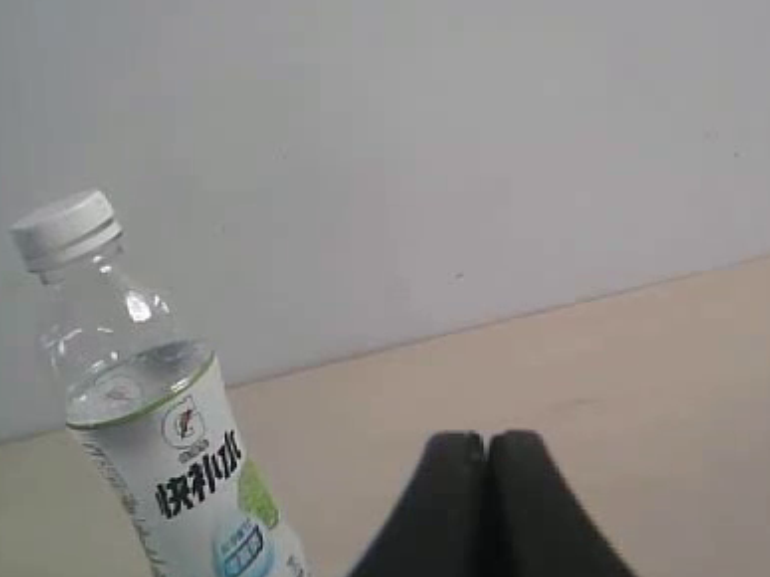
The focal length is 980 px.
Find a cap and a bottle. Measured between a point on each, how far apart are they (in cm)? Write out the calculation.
Cap: at (62, 231), depth ≈ 41.9 cm
Bottle: at (146, 398), depth ≈ 43.1 cm
Difference in the image plane ≈ 7.9 cm
Depth difference = 43.1 - 41.9 = 1.2 cm
Distance = sqrt(difference in the image plane^2 + depth difference^2) = sqrt(7.9^2 + 1.2^2) = 8.0 cm
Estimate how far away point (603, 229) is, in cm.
71.7
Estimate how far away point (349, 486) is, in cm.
58.8
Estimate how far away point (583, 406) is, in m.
0.59
